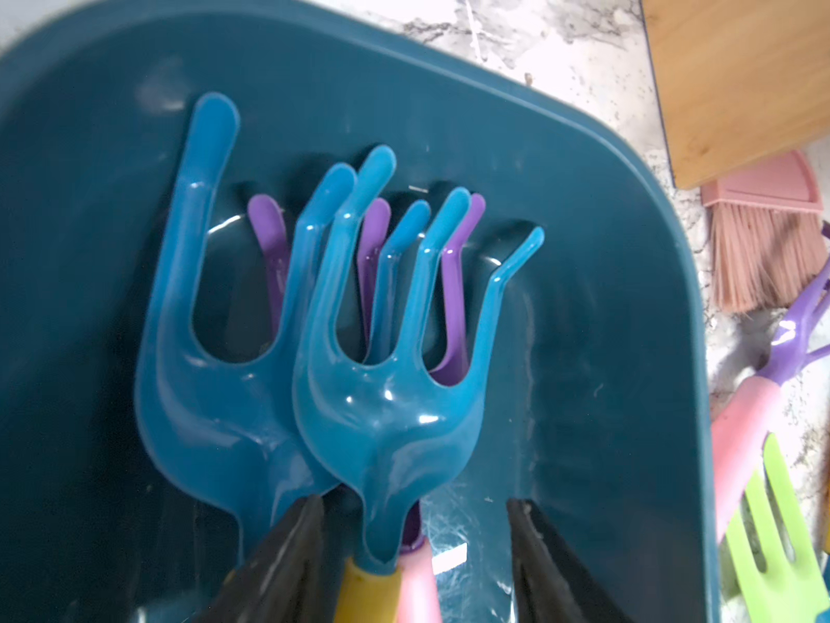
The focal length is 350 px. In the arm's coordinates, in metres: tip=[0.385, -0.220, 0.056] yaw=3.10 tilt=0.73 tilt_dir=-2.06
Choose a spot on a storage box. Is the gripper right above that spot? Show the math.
Storage box: pixel (609, 269)
Where the gripper would land: (377, 482)
Error right in the image: about 0.067 m
Error up in the image: about 0.069 m
Image right, in the arm's axes = (cos(yaw), sin(yaw)) = (cos(3.10), sin(3.10)) = (-0.999, 0.042)
Image up, in the arm's axes = (-sin(yaw), cos(yaw)) = (-0.042, -0.999)
Move = error right * image right + error up * image up = 0.067 * (-0.999, 0.042) + 0.069 * (-0.042, -0.999) = (-0.070, -0.066) m
Goal = tip + move = (0.385, -0.220) + (-0.070, -0.066) = (0.315, -0.286) m
Length of the move = sqrt((-0.070)^2 + (-0.066)^2) = 0.096 m
Lined up (within 0.02 m)? 0.096 >= 0.02, so no
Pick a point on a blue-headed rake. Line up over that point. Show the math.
Blue-headed rake: pixel (394, 409)
Where the gripper would land: (377, 482)
Error right in the image: about -0.004 m
Error up in the image: about 0.027 m
Image right, in the arm's axes = (cos(yaw), sin(yaw)) = (cos(3.10), sin(3.10)) = (-0.999, 0.042)
Image up, in the arm's axes = (-sin(yaw), cos(yaw)) = (-0.042, -0.999)
Move = error right * image right + error up * image up = -0.004 * (-0.999, 0.042) + 0.027 * (-0.042, -0.999) = (0.003, -0.027) m
Goal = tip + move = (0.385, -0.220) + (0.003, -0.027) = (0.388, -0.247) m
Length of the move = sqrt(0.003^2 + (-0.027)^2) = 0.027 m
Lined up before moving (within 0.02 m)? 0.027 >= 0.02, so no
